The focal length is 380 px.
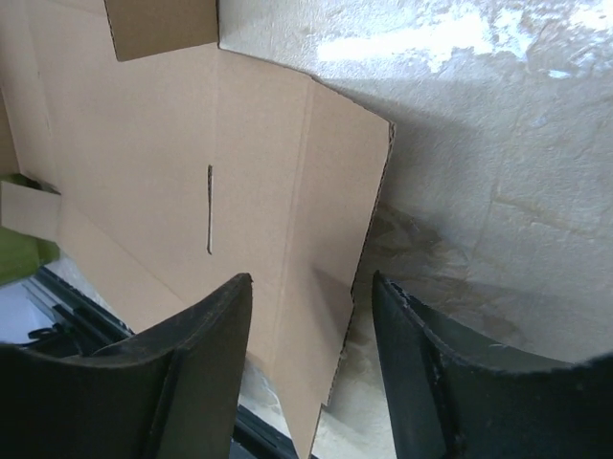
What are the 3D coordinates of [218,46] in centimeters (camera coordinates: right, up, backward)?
(-4.6, 9.1, -18.1)

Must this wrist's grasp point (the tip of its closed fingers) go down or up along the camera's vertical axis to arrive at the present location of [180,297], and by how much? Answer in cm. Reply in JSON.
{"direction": "down", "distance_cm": 3.0}

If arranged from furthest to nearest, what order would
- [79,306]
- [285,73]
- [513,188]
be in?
1. [79,306]
2. [285,73]
3. [513,188]

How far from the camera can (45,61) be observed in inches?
12.69

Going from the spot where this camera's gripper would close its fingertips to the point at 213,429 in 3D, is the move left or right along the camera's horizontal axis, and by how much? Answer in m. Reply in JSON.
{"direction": "left", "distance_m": 0.024}

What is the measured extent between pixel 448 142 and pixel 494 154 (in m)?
0.015

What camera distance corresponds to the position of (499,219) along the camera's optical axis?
0.121m

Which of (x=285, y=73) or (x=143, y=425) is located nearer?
(x=143, y=425)

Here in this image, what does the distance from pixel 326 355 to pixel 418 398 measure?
0.370 feet

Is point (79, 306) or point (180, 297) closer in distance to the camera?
point (180, 297)

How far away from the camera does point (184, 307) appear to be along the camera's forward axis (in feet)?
0.950

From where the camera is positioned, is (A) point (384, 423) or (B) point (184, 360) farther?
(A) point (384, 423)

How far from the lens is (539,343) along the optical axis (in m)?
0.125

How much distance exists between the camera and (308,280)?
0.188 meters

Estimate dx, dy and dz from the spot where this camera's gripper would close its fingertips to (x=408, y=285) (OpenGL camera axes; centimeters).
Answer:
(3.9, -0.2, -0.2)

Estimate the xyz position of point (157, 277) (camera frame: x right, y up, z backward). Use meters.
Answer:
(-0.127, -0.035, -0.305)

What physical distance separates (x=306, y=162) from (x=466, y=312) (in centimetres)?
8.9

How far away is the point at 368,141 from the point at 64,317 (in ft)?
1.779

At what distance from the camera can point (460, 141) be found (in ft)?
0.400

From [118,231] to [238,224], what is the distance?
0.575 ft

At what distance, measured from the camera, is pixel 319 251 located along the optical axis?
177 mm

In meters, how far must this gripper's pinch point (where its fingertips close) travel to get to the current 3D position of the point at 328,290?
0.033

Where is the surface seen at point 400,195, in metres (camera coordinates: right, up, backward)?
(0.033, 0.015, -0.142)

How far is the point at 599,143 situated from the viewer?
0.099 m

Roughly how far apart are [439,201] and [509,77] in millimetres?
44

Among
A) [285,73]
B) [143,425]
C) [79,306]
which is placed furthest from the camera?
[79,306]

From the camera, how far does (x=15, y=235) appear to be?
0.424 m
